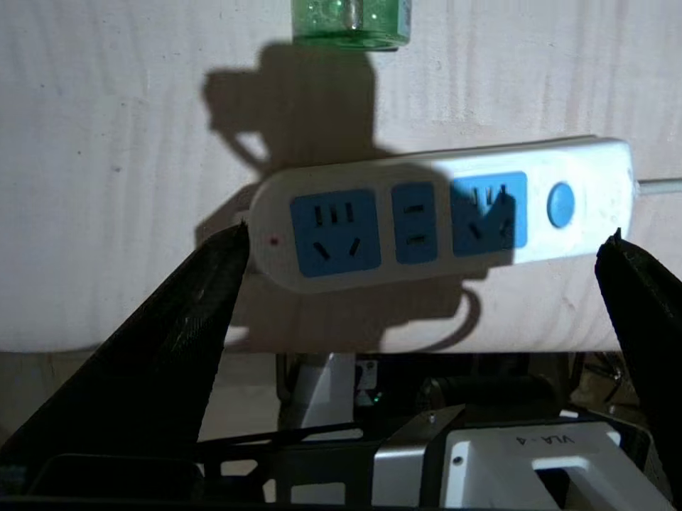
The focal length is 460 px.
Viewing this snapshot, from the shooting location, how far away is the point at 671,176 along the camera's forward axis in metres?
0.22

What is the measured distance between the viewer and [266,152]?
210mm

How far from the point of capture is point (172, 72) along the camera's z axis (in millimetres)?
200

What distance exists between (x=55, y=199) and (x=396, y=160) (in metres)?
0.15

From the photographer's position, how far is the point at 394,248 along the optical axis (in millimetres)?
194

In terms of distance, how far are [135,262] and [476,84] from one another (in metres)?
0.17

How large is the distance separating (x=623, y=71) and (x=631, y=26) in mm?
20

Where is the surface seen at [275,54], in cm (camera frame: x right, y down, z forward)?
(-2.7, -8.6, 20.0)

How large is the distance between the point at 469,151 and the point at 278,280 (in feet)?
0.33

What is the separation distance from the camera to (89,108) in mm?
201

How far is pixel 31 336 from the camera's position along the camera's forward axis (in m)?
0.22

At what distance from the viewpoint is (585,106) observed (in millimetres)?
214

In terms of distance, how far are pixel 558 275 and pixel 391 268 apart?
0.10 meters

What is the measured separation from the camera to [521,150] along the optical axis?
0.20 m

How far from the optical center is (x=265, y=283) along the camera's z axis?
22.4 cm

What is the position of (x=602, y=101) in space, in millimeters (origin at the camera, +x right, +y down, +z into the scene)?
(128, -75, 214)

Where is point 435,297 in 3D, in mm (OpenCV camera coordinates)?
(48, 21, 232)

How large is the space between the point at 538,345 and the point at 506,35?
0.16m
